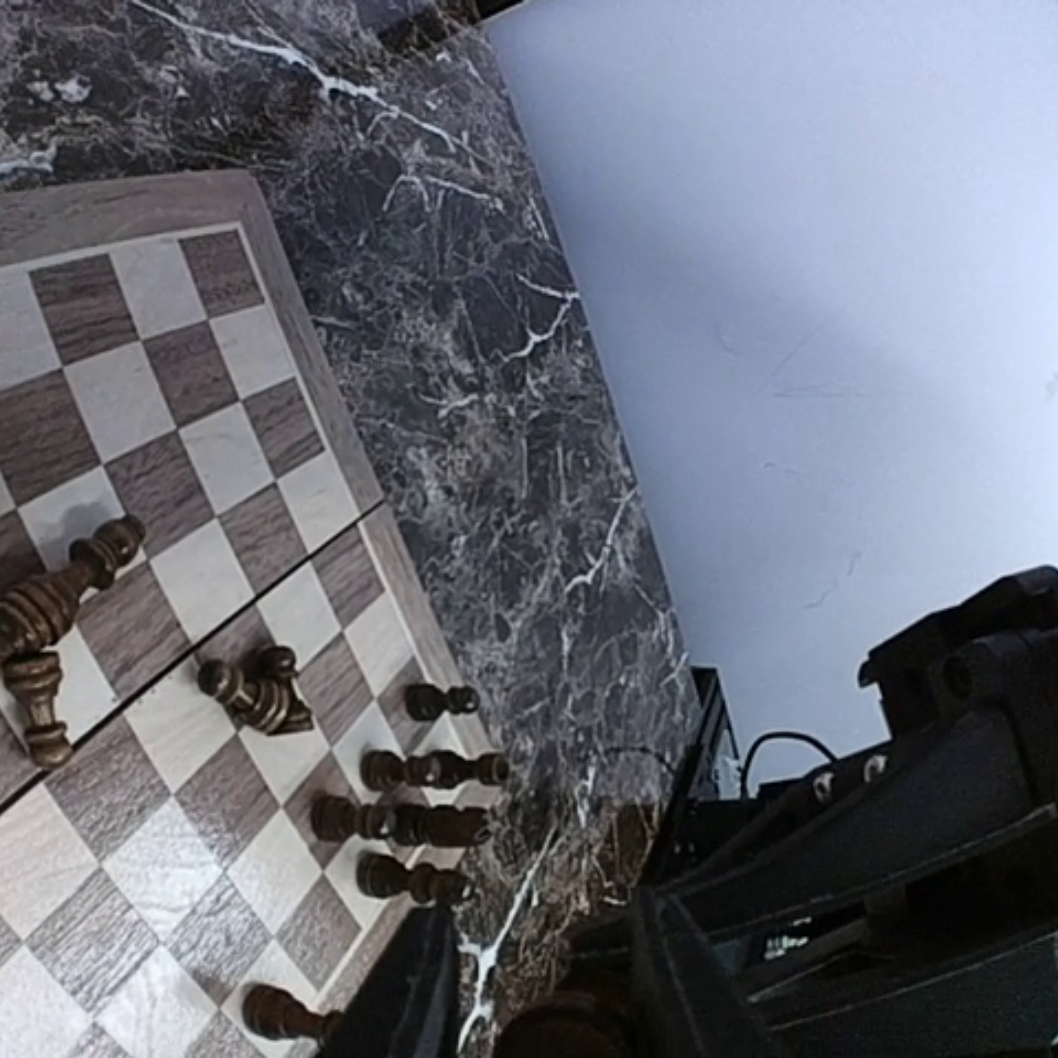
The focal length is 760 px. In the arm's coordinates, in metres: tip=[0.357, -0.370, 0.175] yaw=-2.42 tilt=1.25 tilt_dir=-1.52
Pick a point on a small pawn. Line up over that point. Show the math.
Small pawn: pixel (382, 876)
Where the gripper would land: (66, 862)
Gap right in the picture: about 0.115 m
Gap up in the picture: about 0.002 m
Picture right, in the arm's axes = (cos(yaw), sin(yaw)) = (cos(-2.42), sin(-2.42)) = (-0.751, -0.661)
Picture up, in the arm's axes = (-sin(yaw), cos(yaw)) = (0.661, -0.751)
Move = gap right * picture right + gap up * picture up = 0.115 * (-0.751, -0.661) + 0.002 * (0.661, -0.751) = (-0.085, -0.078) m
Target = tip + move = (0.357, -0.370) + (-0.085, -0.078) = (0.272, -0.448) m
Distance to move = sqrt((-0.085)^2 + (-0.078)^2) = 0.115 m
Lined up to begin with (within 0.02 m)? 0.115 >= 0.02, so no
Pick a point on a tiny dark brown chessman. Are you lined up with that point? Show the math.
Tiny dark brown chessman: pixel (34, 611)
Where the gripper would land: (66, 862)
Gap right in the picture: about -0.025 m
Gap up in the picture: about 0.057 m
Picture right, in the arm's axes = (cos(yaw), sin(yaw)) = (cos(-2.42), sin(-2.42)) = (-0.751, -0.661)
Picture up, in the arm's axes = (-sin(yaw), cos(yaw)) = (0.661, -0.751)
Move = gap right * picture right + gap up * picture up = -0.025 * (-0.751, -0.661) + 0.057 * (0.661, -0.751) = (0.056, -0.026) m
Target = tip + move = (0.357, -0.370) + (0.056, -0.026) = (0.413, -0.396) m
Distance to move = sqrt(0.056^2 + (-0.026)^2) = 0.062 m
Lined up (within 0.02 m)? 0.062 >= 0.02, so no
